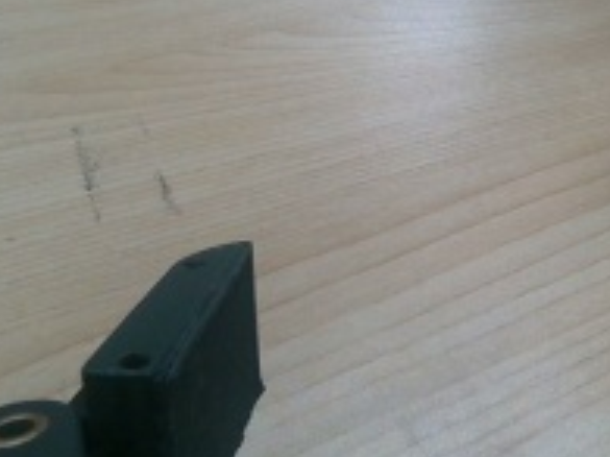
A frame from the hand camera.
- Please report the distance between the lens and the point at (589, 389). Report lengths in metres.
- Roughly 0.172 metres
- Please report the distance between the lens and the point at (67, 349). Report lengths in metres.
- Roughly 0.184 metres
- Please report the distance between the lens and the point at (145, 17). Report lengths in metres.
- Roughly 0.273 metres
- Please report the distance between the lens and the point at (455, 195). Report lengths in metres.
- Roughly 0.216 metres
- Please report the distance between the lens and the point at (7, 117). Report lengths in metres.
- Roughly 0.238 metres
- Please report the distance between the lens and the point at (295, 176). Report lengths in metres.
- Roughly 0.221 metres
